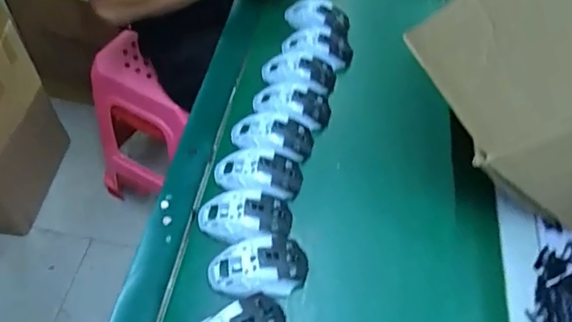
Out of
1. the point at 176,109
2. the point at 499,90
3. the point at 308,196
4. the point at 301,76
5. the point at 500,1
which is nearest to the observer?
the point at 500,1

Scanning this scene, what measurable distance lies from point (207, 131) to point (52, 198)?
1031 millimetres

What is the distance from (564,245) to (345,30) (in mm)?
475

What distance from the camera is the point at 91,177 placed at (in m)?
1.540

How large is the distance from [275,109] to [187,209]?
0.190m

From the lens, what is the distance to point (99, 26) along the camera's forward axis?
59.47 inches

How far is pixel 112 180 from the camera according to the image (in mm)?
1454

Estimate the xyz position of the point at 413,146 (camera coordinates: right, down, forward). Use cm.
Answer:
(20.1, -2.4, 74.8)

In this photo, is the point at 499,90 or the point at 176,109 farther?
the point at 176,109

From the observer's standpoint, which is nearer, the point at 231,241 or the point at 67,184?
the point at 231,241

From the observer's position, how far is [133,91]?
1.070m

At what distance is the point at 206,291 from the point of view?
0.568 metres

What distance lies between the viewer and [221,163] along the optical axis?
651mm

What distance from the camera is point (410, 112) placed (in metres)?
0.775

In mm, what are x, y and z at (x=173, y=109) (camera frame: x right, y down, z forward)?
(-254, -115, 1061)

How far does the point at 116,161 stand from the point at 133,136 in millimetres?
158

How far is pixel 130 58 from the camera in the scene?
43.38 inches

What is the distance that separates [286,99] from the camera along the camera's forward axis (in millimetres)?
694

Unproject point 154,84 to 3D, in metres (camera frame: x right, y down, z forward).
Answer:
(-0.301, -0.174, 1.070)

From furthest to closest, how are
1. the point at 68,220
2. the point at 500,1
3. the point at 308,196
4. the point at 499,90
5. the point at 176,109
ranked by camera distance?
the point at 68,220 > the point at 176,109 > the point at 308,196 > the point at 499,90 > the point at 500,1

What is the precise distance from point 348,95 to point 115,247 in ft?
3.047

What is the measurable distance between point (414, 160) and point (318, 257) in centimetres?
23.9

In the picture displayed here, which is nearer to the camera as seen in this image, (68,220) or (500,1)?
(500,1)
